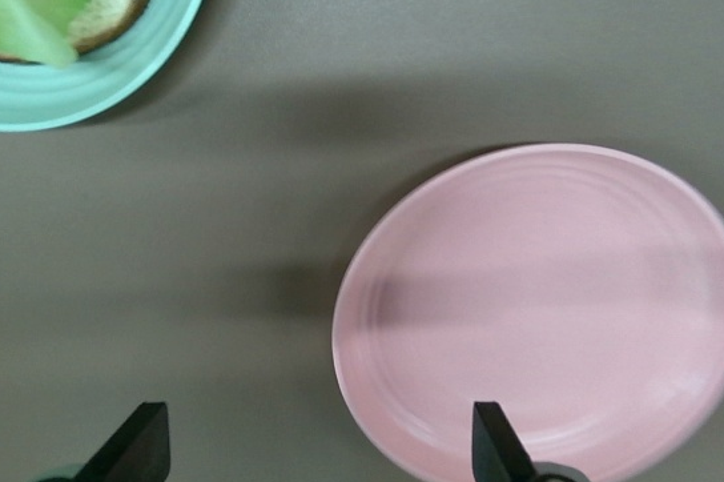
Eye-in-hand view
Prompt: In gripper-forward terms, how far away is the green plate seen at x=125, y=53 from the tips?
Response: The green plate seen at x=125, y=53 is 69 mm ahead.

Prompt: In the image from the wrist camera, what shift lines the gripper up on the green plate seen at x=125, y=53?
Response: Move the gripper 89 mm left and 128 mm up.

